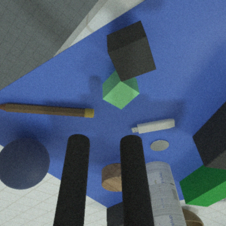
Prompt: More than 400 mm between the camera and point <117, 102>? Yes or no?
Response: No

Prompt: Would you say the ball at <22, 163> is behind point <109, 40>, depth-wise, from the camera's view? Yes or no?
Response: Yes

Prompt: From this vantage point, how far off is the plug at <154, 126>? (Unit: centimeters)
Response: 21.9 cm

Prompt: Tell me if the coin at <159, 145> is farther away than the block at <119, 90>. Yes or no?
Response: Yes

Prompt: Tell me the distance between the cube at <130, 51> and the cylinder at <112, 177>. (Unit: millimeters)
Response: 188 mm

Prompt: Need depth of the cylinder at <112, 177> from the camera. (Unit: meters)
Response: 0.267 m

